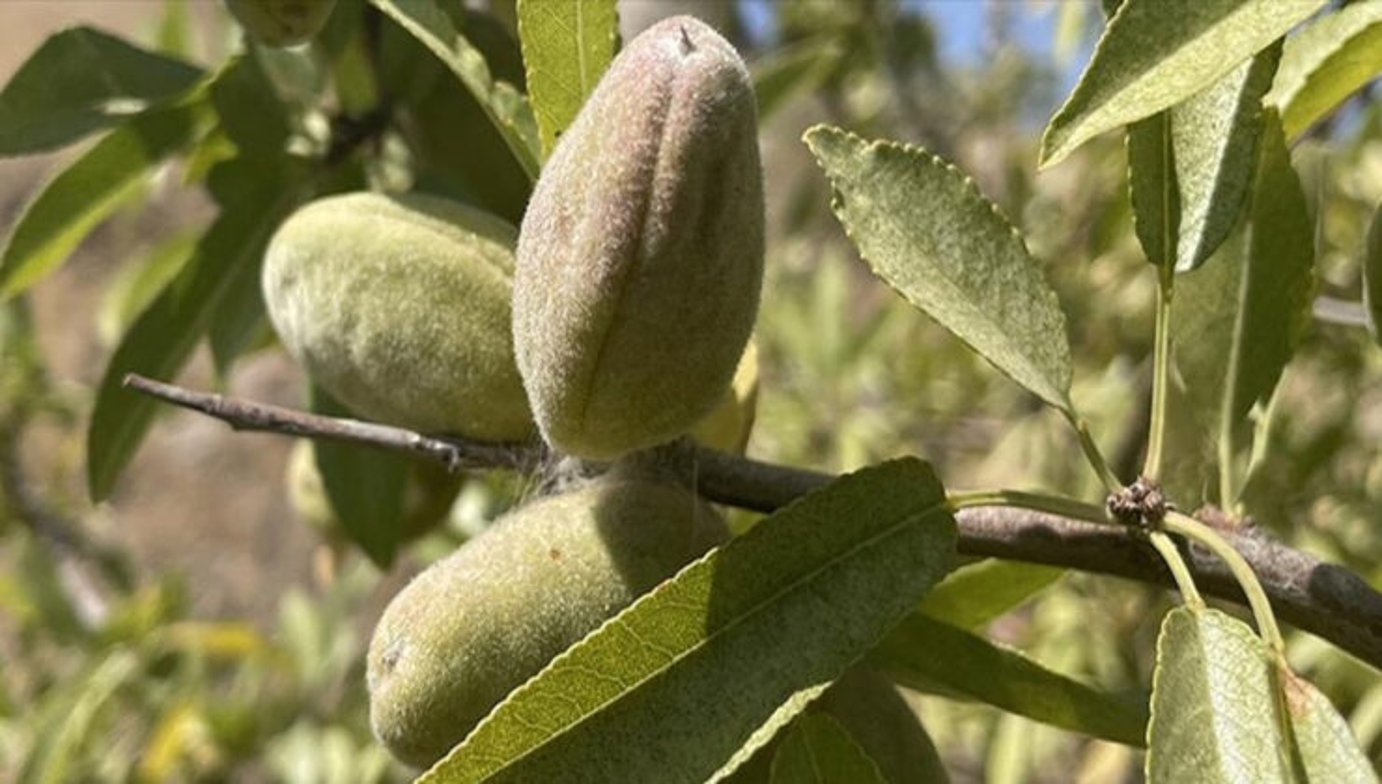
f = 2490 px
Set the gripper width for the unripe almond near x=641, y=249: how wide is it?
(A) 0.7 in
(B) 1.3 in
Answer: (A)
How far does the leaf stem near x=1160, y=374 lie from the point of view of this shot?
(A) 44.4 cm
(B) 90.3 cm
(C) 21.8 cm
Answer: (C)
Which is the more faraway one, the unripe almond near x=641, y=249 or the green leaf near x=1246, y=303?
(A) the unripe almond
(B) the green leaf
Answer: (B)
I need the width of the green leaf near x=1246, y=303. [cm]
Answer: 1.2 cm.
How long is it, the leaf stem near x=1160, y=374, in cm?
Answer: 1.9 cm.
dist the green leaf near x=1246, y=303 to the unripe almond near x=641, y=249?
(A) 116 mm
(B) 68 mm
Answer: (B)
